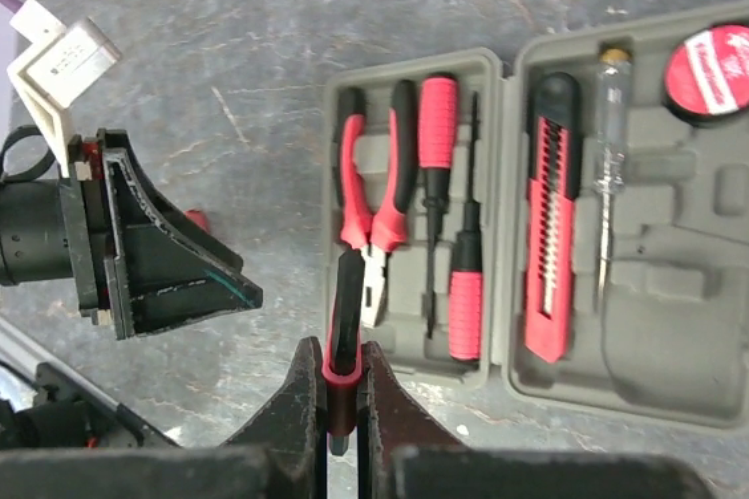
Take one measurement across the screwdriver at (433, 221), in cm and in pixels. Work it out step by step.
Physical size ≈ 16.3 cm
Edges: (429, 337), (439, 73)
Apparent size = √((439 - 429)² + (337 - 73)²) = 264 px
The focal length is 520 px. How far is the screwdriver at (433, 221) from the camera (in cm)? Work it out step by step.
Depth = focal length × physical size / apparent size = 520 × 16.3 / 264 = 32.1 cm
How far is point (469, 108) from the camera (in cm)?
31.4
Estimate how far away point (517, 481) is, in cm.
3.4
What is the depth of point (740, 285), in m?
0.260
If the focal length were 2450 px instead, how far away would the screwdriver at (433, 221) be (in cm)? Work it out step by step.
Depth = focal length × physical size / apparent size = 2450 × 16.3 / 264 = 151.3 cm
